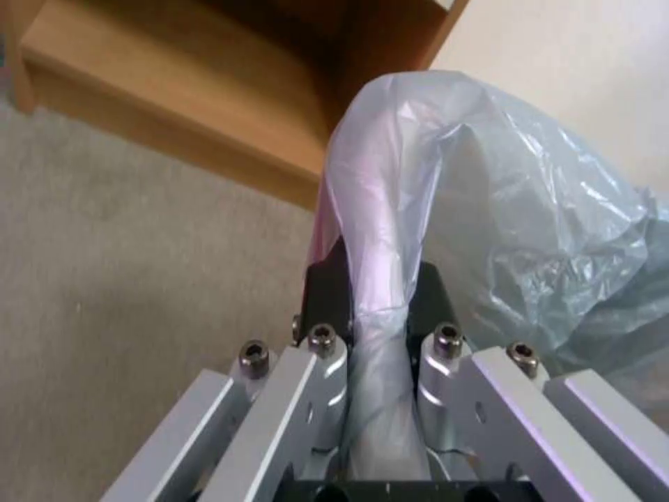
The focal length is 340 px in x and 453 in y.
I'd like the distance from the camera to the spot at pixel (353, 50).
55.4 cm.
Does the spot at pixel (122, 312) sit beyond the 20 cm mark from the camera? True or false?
true
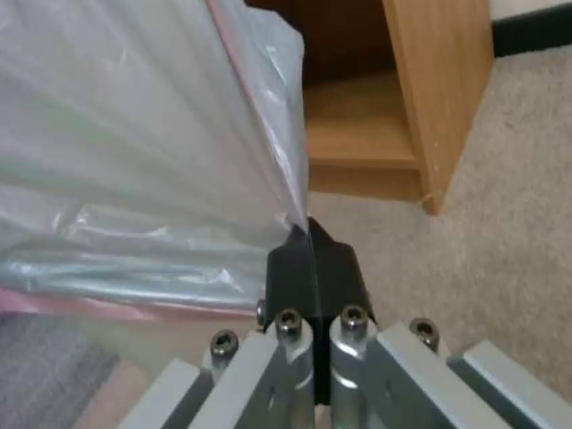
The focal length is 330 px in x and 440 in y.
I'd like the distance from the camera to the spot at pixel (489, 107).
53.7 cm.
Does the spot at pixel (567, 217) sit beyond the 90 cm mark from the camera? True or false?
false
